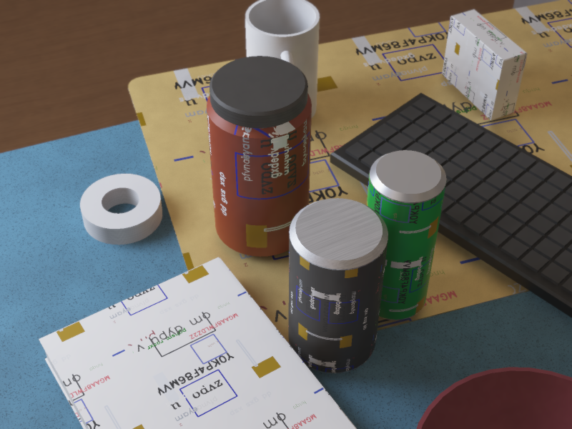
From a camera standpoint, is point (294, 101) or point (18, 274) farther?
point (18, 274)

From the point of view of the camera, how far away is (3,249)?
2.487 ft

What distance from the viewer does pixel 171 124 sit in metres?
0.87

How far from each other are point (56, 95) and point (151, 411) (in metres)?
1.89

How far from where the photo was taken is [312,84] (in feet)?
2.80

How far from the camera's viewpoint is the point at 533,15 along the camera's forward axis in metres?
1.01

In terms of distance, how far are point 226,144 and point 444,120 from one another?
0.892 feet

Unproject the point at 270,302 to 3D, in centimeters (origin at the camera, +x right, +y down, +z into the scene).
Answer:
(-1.2, 6.9, 71.7)

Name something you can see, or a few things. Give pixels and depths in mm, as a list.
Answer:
- jar [259, 151]: 664 mm

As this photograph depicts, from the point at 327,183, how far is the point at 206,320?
0.665 feet

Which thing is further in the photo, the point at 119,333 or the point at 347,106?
the point at 347,106

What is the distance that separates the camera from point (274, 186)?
0.69 metres

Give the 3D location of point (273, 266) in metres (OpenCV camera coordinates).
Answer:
(-0.010, 0.042, 0.744)

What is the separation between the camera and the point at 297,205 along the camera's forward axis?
0.72 m

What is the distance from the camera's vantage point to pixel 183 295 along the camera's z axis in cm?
68.9

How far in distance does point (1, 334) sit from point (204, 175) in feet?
0.76

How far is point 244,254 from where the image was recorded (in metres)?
0.74

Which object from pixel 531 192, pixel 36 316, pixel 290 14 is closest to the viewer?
pixel 36 316
